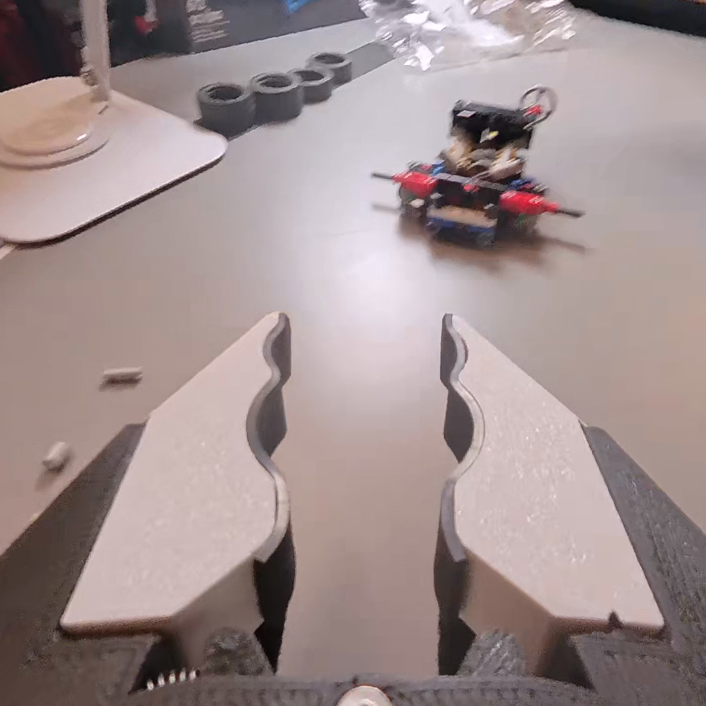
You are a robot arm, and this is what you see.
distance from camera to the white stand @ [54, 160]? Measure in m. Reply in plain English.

Seen from the camera, the white stand @ [54, 160] lies at a depth of 0.367 m.

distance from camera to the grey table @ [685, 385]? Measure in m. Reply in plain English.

Seen from the camera, the grey table @ [685, 385] lies at a depth of 0.240 m.

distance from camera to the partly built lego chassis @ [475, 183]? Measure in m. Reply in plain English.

Seen from the camera, the partly built lego chassis @ [475, 183] lies at a depth of 0.299 m.

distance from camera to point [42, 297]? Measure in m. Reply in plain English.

Seen from the camera, point [42, 297] lies at a depth of 0.283 m.

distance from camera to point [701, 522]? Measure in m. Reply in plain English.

Seen from the camera, point [701, 522] lies at a depth of 0.194 m.

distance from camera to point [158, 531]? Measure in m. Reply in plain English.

Seen from the camera, point [158, 531] lies at a depth of 0.074 m.

